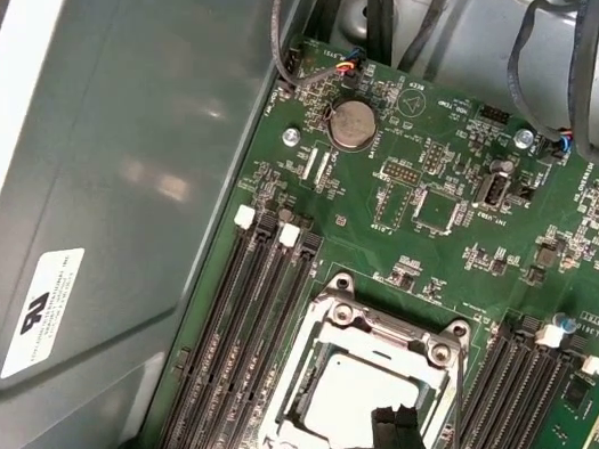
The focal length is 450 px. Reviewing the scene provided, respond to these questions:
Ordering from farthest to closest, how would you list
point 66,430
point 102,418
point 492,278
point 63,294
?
point 492,278
point 102,418
point 66,430
point 63,294

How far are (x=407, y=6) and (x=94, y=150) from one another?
0.176 m

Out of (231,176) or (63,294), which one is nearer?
(63,294)

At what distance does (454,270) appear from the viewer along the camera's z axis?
198mm

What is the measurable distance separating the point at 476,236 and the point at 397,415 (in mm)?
92

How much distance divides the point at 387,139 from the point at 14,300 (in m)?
0.156

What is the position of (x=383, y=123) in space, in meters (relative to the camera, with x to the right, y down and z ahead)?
(0.037, -0.044, 0.201)

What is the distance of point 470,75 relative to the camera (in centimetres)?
21.2

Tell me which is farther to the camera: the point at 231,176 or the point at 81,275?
the point at 231,176

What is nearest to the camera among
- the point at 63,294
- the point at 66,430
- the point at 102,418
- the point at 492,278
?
the point at 63,294

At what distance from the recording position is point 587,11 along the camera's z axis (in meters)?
0.129

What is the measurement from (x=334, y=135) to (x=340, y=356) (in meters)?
0.096

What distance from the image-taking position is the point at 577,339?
17.6 cm

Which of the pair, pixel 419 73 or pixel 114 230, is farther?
pixel 419 73

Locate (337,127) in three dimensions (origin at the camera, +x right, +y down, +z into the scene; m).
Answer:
(0.016, -0.042, 0.198)

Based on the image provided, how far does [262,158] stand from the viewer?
207 millimetres

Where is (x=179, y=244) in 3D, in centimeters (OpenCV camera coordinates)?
(-4.7, 0.8, 17.6)

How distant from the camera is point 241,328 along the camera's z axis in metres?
0.206

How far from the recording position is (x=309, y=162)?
0.670 feet

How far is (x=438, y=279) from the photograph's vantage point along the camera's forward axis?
0.199m

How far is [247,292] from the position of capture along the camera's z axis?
8.02 inches

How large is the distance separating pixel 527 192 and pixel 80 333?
0.174 m

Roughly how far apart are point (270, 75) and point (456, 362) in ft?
0.493
